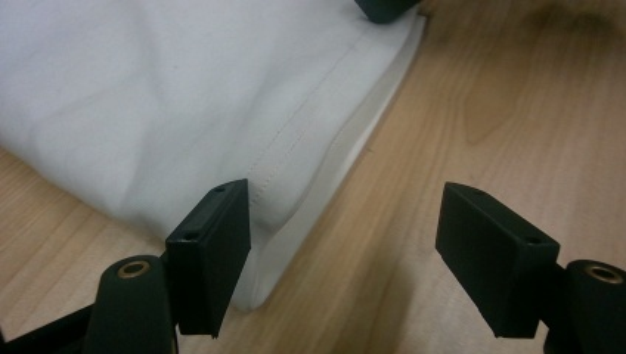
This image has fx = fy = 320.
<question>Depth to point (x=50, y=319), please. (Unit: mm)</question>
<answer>104mm</answer>
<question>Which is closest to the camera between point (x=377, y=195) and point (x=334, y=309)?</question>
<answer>point (x=334, y=309)</answer>
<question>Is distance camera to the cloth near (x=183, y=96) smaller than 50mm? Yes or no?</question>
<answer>no</answer>
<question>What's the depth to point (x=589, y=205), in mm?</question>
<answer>131mm</answer>
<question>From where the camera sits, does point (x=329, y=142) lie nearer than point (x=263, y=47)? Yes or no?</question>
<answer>yes</answer>
